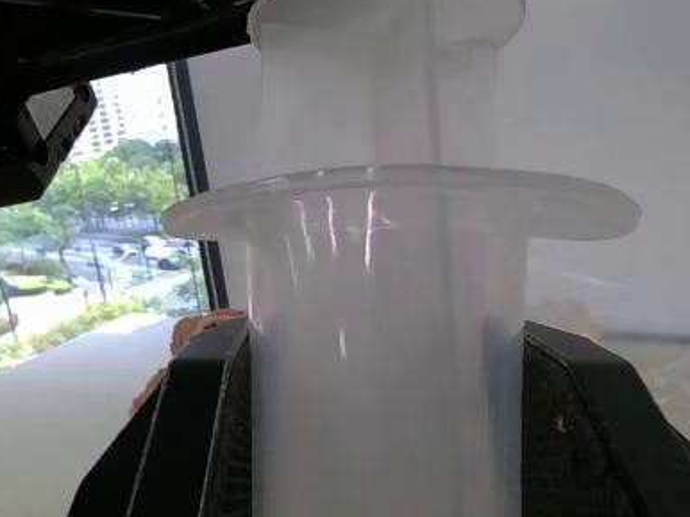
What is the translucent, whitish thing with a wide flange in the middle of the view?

A large plastic syringe

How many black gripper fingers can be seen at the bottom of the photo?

There are two black gripper fingers.

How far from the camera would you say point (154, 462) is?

6.4 cm

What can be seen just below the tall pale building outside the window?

Green trees are just below the building.

